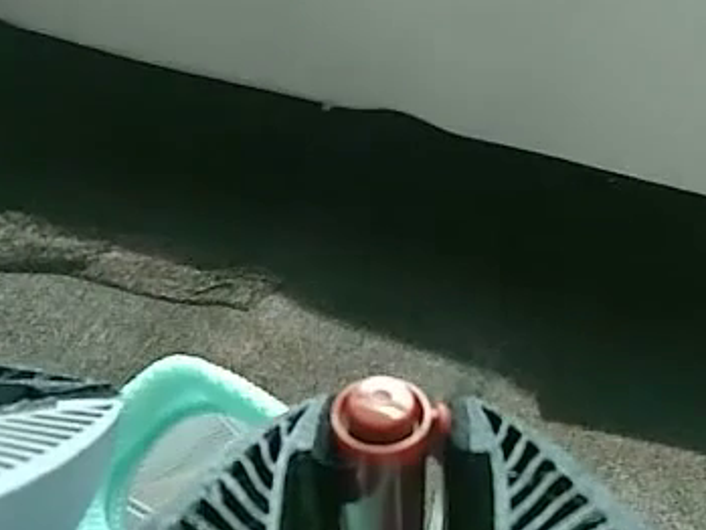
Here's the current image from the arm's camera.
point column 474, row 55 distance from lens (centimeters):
47
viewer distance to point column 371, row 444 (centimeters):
13
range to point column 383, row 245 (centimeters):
48
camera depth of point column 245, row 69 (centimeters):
57
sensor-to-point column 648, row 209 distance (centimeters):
46
